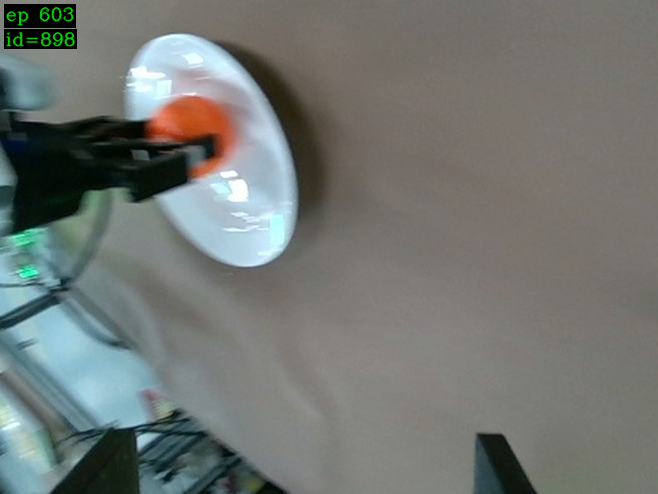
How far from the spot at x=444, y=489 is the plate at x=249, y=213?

32.8 cm

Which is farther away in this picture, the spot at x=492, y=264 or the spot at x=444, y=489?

the spot at x=444, y=489

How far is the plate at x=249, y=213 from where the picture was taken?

54.8 cm

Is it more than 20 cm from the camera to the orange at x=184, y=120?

yes

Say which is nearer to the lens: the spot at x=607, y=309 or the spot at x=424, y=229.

the spot at x=607, y=309

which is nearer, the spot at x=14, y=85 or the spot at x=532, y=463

the spot at x=14, y=85

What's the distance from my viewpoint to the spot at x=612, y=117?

30.8 cm

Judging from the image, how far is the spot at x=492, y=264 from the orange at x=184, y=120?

27.5 cm

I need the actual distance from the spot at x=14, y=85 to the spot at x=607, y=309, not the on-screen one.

41.0 cm

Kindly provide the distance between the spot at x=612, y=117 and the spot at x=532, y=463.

29.1 cm

